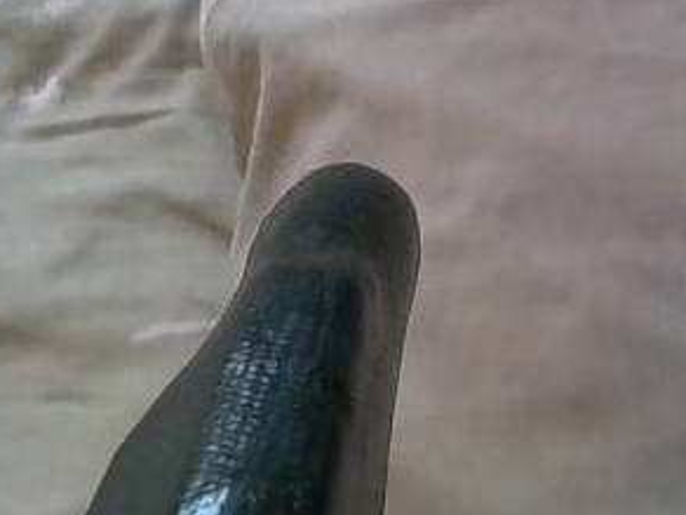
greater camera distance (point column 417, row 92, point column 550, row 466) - point column 417, row 92
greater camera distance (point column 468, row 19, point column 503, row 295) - point column 468, row 19
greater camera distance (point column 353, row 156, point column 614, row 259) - point column 353, row 156
